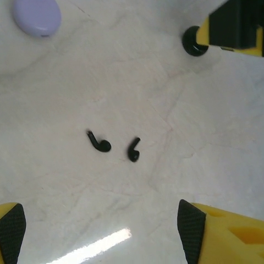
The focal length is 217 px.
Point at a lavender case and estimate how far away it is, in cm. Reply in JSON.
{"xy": [36, 15], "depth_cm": 21.9}
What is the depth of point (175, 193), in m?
0.301
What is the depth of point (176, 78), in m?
0.333
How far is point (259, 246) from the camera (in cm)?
5.8
